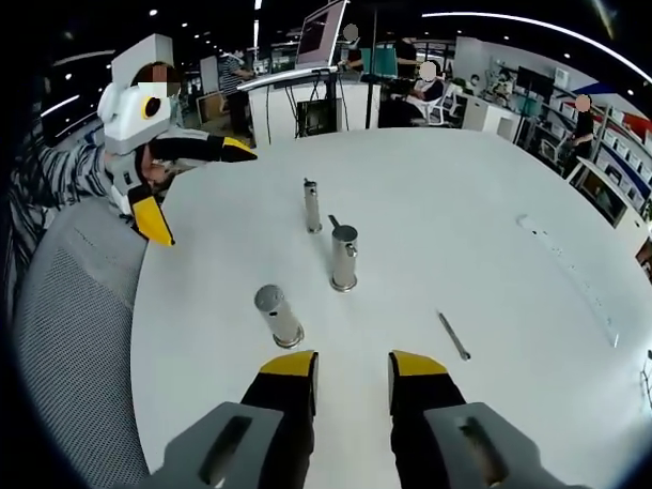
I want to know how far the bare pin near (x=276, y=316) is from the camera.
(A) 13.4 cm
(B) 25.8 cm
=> A
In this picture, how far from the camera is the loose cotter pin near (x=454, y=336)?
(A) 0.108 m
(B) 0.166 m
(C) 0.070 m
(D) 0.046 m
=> B
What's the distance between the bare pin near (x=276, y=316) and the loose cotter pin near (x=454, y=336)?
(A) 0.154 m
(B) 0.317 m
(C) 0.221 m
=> A
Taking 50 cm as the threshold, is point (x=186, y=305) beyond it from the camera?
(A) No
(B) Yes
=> A
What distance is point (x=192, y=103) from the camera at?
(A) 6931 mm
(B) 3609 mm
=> B
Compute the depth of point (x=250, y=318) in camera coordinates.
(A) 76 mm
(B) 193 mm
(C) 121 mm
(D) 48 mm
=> B
